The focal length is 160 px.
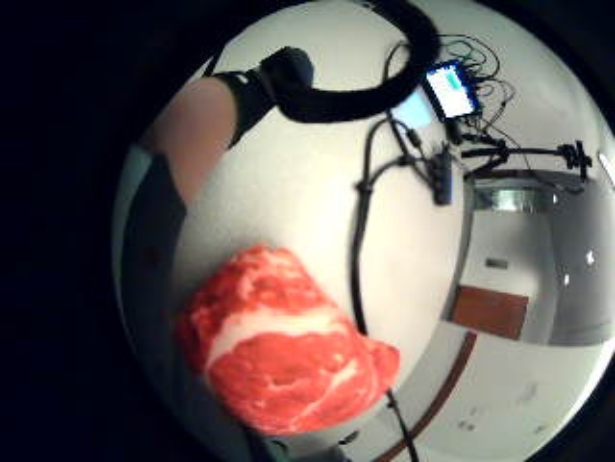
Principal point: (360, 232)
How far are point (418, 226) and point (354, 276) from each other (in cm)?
12.2

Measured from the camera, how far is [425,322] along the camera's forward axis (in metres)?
0.281

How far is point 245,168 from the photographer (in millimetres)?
88

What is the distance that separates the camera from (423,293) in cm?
25.1

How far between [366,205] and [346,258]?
0.175 ft

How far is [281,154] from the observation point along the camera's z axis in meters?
0.102

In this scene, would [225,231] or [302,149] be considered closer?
[225,231]

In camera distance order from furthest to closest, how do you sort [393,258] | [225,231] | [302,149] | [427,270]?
1. [427,270]
2. [393,258]
3. [302,149]
4. [225,231]

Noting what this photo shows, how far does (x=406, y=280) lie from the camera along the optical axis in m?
0.212

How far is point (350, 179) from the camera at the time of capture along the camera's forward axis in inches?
5.53

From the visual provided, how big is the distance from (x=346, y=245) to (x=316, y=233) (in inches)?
1.27

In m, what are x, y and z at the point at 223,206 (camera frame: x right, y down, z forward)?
(-0.096, -0.018, 0.082)

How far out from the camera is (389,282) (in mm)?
190

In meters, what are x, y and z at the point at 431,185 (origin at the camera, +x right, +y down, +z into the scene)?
(0.113, -0.075, 0.229)

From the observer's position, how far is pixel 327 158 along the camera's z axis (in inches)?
4.89

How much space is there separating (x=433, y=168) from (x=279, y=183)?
0.226 meters

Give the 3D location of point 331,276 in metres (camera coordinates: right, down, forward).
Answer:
(-0.027, 0.040, 0.141)

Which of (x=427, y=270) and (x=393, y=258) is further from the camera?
(x=427, y=270)

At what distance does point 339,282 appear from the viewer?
14.6 centimetres

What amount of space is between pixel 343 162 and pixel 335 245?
75 mm

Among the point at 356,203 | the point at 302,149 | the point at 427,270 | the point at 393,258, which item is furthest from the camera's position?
the point at 427,270

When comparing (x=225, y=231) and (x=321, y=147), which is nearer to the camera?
(x=225, y=231)
